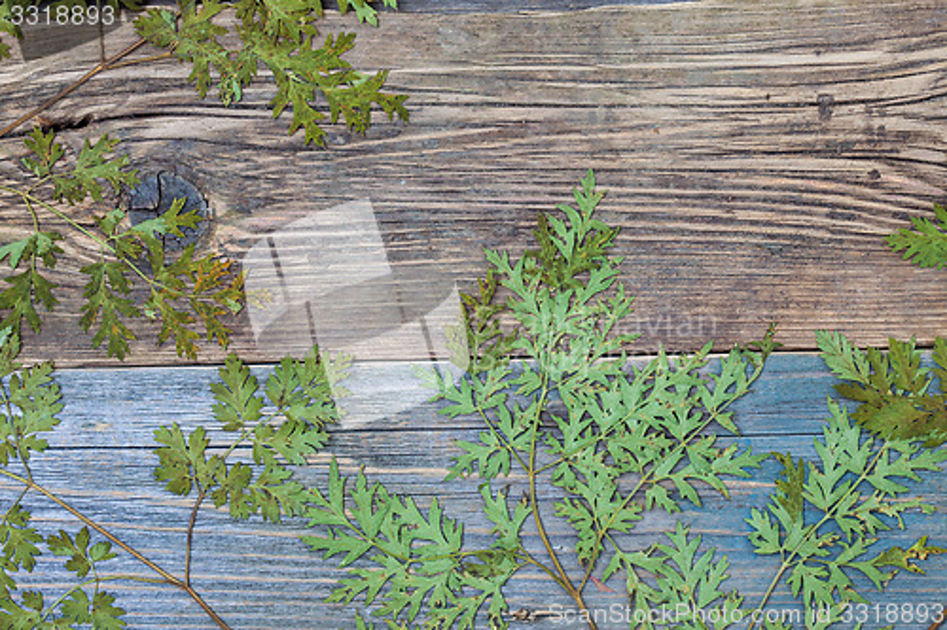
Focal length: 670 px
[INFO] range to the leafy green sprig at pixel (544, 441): 10.3 inches
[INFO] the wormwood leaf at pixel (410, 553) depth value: 10.1 inches
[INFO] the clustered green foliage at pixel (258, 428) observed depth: 10.3 inches
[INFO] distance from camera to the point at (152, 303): 10.5 inches
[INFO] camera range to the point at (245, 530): 10.7 inches
